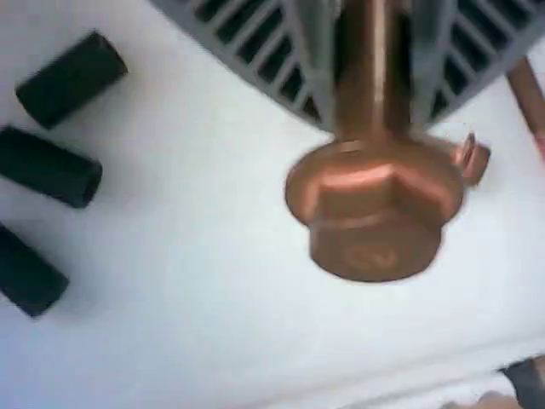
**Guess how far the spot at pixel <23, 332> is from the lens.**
The spot at pixel <23, 332> sits about 29.1 cm away.

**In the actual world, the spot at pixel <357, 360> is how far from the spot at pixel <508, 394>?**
~12.0 cm

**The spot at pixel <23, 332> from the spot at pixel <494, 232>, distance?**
Around 36.2 cm, point to point.

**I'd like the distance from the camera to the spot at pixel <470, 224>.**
Its depth is about 29.4 cm.

